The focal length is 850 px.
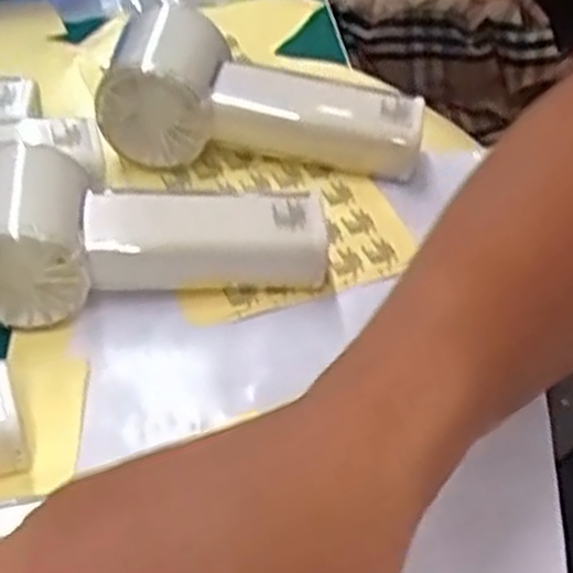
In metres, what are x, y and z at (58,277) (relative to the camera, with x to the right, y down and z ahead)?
(-0.092, -0.003, 0.346)

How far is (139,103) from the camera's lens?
0.41m

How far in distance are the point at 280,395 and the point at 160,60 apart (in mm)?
190

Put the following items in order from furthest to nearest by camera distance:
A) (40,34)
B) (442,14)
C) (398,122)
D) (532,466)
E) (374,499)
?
(442,14) → (40,34) → (398,122) → (532,466) → (374,499)

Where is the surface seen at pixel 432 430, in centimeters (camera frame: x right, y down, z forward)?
(3.6, 3.6, 21.1)

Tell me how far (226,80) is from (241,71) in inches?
0.47

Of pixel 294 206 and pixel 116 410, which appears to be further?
pixel 294 206

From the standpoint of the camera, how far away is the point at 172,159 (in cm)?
43.0

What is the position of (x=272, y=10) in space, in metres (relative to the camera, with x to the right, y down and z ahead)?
(-0.009, -0.169, 0.569)

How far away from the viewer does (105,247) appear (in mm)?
342

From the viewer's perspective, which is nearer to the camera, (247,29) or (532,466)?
(532,466)

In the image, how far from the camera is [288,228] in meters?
0.36

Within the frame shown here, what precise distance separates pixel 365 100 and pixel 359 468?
265 millimetres

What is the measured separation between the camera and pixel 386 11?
802mm

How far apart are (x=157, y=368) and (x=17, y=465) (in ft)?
0.23

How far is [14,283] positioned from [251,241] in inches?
3.86

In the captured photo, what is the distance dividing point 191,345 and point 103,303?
0.140ft

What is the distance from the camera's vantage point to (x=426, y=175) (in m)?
0.44

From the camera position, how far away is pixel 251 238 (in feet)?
1.19

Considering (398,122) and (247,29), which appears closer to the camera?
(398,122)

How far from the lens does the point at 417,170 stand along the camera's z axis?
435 millimetres

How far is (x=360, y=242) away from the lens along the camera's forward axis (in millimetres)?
396

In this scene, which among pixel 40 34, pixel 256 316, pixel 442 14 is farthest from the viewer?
pixel 442 14
